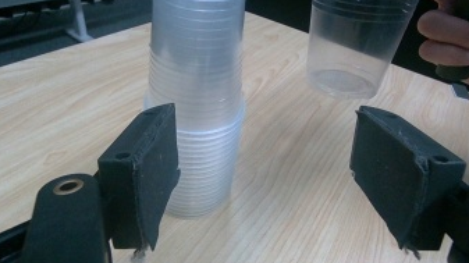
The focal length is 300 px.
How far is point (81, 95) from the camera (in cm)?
35.4
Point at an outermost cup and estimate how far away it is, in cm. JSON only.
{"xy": [362, 16], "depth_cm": 16.5}
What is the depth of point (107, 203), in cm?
7.0
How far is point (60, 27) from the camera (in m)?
1.801
